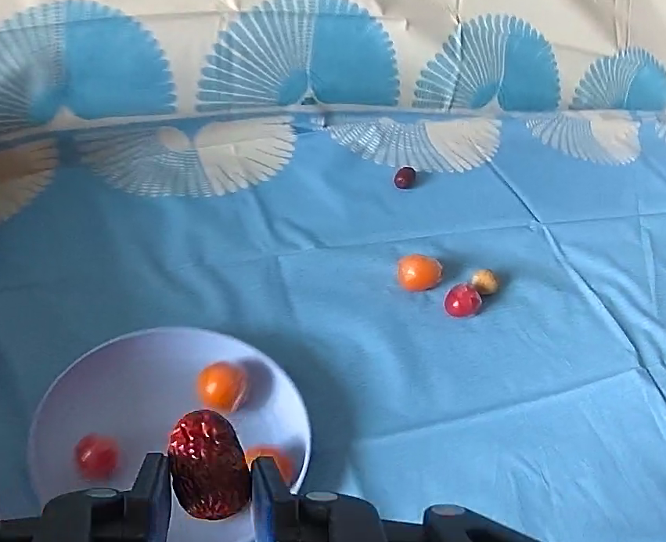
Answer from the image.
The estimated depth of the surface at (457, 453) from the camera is 42.4 cm.
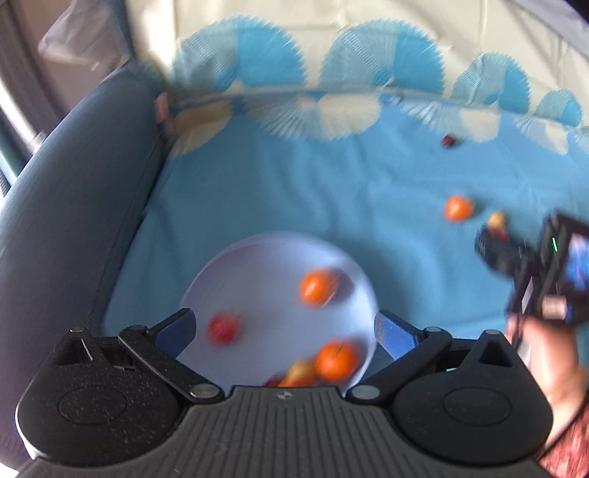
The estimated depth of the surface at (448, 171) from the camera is 37.1 cm.
